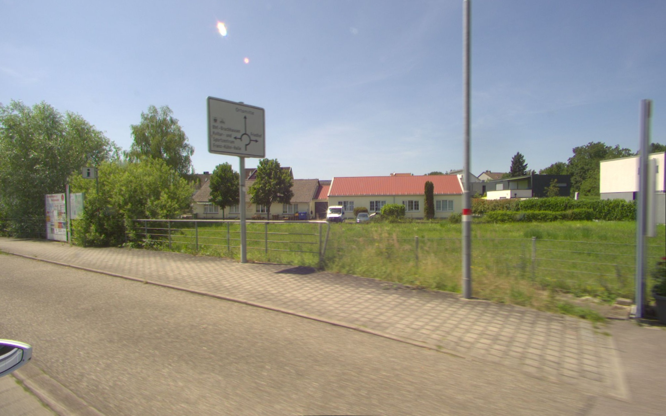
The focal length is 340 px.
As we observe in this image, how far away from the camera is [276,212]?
182ft

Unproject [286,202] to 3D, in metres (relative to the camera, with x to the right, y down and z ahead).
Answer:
(-6.11, -1.41, 44.51)

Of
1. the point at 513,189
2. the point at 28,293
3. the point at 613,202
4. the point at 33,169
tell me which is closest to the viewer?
the point at 28,293

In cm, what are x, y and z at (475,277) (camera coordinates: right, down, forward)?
(269, 115, 644)

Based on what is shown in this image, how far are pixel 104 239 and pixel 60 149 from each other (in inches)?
279

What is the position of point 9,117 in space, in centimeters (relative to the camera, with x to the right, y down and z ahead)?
(-1619, -468, 1700)

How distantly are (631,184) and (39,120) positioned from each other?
51.4 metres

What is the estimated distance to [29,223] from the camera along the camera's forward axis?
733 inches

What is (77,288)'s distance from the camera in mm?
6594

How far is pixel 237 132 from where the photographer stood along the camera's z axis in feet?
26.4

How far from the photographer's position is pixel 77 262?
926 centimetres

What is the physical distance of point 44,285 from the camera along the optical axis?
6.94 meters

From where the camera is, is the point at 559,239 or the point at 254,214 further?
the point at 254,214

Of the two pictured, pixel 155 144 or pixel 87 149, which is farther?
pixel 155 144

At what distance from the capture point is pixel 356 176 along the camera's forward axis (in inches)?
2303

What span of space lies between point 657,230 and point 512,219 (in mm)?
36134

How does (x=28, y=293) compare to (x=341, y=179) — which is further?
(x=341, y=179)

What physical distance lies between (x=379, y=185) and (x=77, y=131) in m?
42.3

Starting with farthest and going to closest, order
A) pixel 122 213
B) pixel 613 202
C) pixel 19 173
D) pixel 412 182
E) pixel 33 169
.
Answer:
pixel 412 182, pixel 613 202, pixel 33 169, pixel 19 173, pixel 122 213

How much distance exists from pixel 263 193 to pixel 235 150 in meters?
36.6

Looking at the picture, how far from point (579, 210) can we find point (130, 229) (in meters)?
41.8

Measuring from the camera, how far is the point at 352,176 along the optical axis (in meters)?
58.8

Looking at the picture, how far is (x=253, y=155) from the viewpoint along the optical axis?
839cm
